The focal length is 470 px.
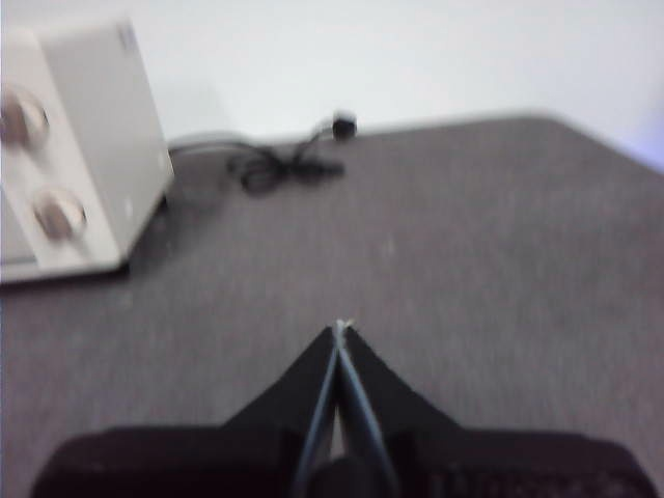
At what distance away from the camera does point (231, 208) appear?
53.4cm

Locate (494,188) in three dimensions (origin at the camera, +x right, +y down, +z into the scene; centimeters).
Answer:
(17.4, -6.7, 52.8)

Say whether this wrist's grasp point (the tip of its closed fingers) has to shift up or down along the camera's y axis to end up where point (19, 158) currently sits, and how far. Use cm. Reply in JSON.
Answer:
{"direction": "up", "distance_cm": 8.8}

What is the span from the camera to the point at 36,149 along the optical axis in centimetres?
32.5

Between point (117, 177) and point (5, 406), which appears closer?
point (5, 406)

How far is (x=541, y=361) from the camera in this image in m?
0.301

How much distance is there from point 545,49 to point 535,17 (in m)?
0.052

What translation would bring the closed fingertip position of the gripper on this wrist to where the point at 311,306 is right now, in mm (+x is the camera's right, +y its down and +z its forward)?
(-22, 20, 230)

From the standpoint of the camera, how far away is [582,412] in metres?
0.266

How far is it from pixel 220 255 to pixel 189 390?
0.168 metres

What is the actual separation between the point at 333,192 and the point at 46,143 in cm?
30.1

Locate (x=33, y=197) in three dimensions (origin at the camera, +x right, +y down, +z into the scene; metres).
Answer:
(-0.222, -0.036, 0.340)

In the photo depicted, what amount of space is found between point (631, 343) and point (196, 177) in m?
0.521

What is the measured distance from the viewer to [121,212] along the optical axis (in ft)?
1.290

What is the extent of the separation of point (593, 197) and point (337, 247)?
0.277 m

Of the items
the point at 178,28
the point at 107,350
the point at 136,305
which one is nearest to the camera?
the point at 107,350

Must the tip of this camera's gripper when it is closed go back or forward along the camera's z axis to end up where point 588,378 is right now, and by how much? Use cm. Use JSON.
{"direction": "forward", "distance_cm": 15.3}

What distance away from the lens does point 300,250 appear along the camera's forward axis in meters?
0.441

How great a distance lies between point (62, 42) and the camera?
0.330 meters

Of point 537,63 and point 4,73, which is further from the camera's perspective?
point 537,63

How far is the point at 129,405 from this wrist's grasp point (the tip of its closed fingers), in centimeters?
21.7

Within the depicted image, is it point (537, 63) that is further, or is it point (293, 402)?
point (537, 63)

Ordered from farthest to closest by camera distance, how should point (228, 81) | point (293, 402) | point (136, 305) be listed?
point (228, 81) > point (136, 305) > point (293, 402)

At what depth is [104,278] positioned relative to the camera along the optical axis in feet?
1.371

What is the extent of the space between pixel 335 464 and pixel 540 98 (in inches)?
31.68

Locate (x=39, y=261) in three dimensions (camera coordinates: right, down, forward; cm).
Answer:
(-23.6, 1.1, 36.9)

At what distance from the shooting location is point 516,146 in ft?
2.108
